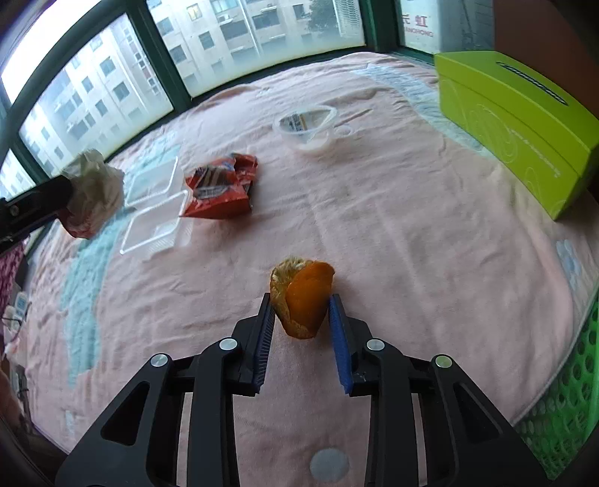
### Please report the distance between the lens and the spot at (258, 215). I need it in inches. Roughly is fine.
Looks like 8 in.

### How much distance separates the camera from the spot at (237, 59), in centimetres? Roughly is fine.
Depth: 47 cm.

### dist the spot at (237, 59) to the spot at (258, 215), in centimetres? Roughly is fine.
About 57 cm, straight-line.

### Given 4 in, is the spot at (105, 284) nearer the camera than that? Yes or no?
No

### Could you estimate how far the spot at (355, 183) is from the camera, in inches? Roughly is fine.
About 7 in from the camera.

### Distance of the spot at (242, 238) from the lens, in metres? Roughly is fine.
The spot at (242, 238) sits about 0.18 m away.

